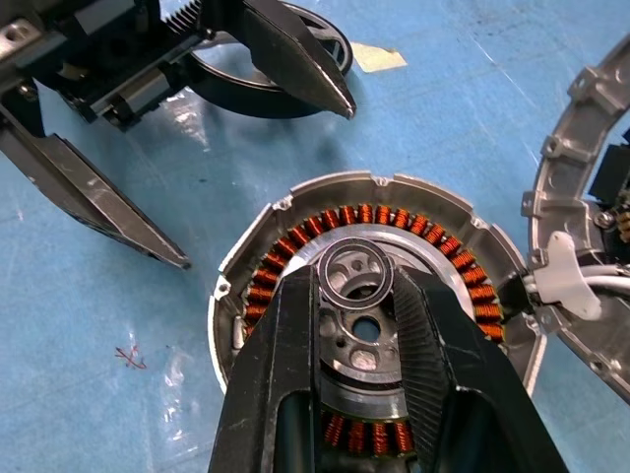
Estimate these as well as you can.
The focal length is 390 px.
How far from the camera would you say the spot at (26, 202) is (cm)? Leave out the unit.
17.2
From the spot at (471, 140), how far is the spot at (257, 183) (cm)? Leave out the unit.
10.3
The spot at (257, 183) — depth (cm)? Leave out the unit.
17.6
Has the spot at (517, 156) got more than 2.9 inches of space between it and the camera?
yes
